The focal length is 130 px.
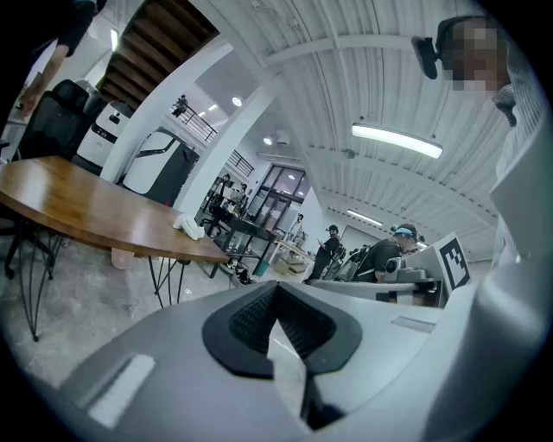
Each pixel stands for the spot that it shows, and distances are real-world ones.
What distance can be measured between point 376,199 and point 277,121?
545.1 centimetres

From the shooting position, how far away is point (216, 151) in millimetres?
1223

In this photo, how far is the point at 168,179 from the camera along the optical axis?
1.26 meters

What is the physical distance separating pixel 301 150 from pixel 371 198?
234.4 centimetres

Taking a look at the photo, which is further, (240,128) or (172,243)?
(240,128)

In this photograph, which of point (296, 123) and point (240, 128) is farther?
point (296, 123)

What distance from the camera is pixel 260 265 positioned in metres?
2.36

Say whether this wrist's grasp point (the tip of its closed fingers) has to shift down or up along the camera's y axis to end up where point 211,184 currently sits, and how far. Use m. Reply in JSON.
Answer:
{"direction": "up", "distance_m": 0.442}

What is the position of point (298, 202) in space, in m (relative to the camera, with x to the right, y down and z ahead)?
(0.952, -0.728, 5.473)

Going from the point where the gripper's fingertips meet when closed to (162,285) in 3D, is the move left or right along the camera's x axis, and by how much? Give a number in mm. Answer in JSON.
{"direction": "left", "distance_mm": 1065}

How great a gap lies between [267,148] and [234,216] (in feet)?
23.05

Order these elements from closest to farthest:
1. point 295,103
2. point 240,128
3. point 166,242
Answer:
point 166,242 < point 240,128 < point 295,103

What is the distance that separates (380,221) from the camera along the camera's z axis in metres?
3.53

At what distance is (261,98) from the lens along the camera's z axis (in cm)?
129.9

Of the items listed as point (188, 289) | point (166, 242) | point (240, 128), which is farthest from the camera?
point (240, 128)

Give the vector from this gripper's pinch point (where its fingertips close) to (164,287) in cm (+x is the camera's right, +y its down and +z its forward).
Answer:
(-103.9, 57.4, 79.7)

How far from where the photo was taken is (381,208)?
10.580 feet

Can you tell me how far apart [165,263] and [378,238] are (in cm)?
571.1

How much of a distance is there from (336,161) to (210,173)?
7.899 feet

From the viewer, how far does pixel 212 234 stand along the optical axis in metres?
1.76

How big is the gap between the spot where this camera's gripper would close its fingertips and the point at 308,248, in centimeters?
475.1

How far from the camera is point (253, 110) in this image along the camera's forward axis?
1308mm

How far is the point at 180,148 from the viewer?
4.065 ft

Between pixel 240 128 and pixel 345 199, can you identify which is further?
pixel 345 199

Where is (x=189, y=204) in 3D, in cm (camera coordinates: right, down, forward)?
(-90.6, -16.1, 121.8)

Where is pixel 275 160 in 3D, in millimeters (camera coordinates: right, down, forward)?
(-53, -3272, 6800)

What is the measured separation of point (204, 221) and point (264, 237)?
4.413 feet
